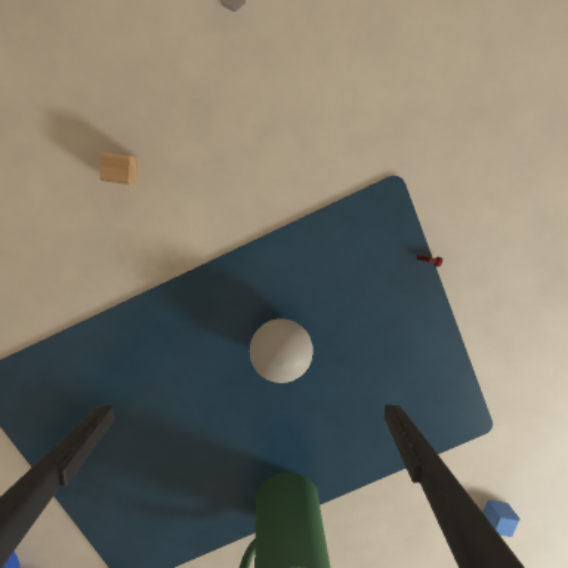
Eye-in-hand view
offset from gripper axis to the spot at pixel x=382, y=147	right by 4 inches / up by 4 inches
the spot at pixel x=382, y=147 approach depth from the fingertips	10 inches
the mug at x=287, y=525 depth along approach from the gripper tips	7 inches
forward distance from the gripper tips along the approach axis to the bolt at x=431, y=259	10 inches
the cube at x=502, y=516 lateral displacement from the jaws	right by 10 inches
